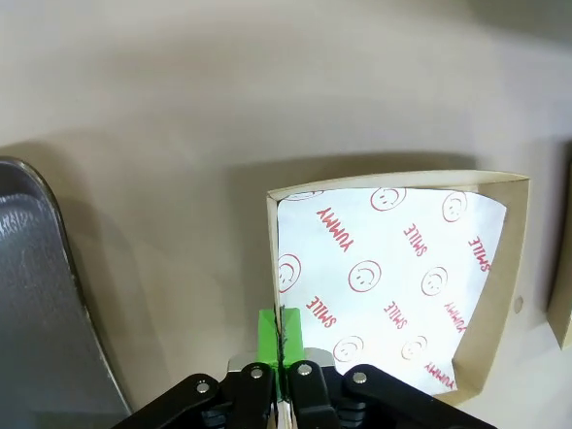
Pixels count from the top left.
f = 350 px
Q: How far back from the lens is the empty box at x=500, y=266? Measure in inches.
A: 6.7 inches
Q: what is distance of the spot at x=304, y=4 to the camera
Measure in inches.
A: 5.4 inches
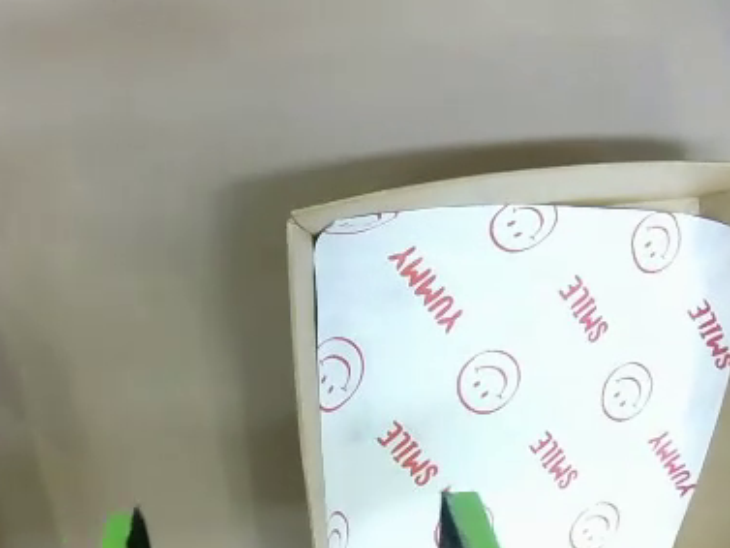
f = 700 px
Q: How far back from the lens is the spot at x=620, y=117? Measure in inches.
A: 7.0 inches
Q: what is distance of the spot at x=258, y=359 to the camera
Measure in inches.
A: 6.7 inches
